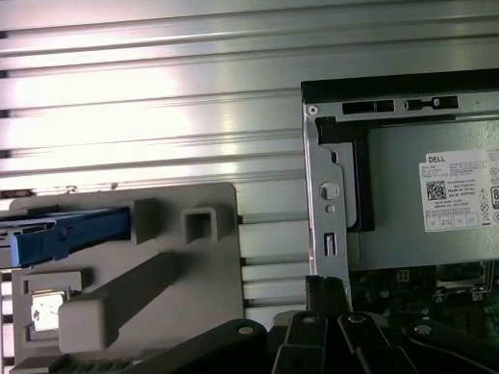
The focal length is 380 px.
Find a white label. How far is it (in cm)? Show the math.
Pixel: (472, 188)
Edge pixels: (489, 149), (496, 226)
Apparent size = √((496 − 489)² + (226 − 149)²) = 77 px
Real size ≈ 4.2 cm
Depth = focal length × real size ÷ apparent size = 380 × 4.2 ÷ 77 = 20.7 cm
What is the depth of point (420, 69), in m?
0.369
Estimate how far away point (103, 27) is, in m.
0.375
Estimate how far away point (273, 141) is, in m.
0.367
